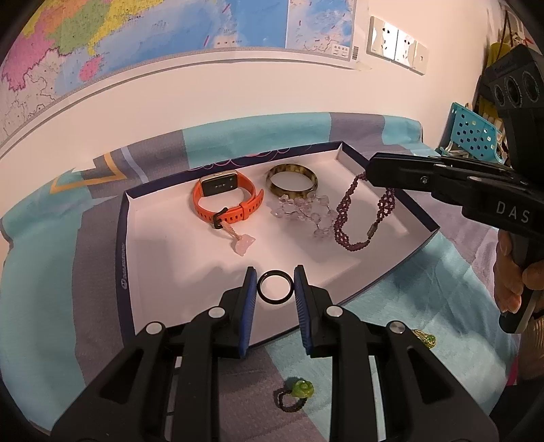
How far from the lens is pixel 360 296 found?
15.9cm

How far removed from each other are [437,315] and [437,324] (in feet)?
0.035

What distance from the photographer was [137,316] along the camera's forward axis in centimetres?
11.9

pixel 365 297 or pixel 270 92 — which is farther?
pixel 270 92

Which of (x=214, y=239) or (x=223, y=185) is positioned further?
(x=223, y=185)

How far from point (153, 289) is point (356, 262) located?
181mm

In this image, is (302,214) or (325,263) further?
(302,214)

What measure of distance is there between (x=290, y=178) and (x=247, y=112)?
0.132m

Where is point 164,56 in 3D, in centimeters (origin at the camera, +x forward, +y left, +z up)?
(17.8, 13.9, 20.7)

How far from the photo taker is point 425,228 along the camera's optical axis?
19.3 centimetres

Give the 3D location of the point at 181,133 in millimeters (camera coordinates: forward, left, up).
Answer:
(255, 130, 120)

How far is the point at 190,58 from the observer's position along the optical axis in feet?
0.645

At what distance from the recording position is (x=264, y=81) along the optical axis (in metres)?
0.266

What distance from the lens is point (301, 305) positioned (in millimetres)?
90

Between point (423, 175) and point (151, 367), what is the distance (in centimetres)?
14.9

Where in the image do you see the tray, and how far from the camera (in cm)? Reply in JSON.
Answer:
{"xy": [163, 258], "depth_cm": 16.9}

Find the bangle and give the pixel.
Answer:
[291, 184]

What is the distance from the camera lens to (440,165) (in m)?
0.084

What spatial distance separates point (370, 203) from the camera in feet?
0.785

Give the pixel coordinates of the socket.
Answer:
(400,46)
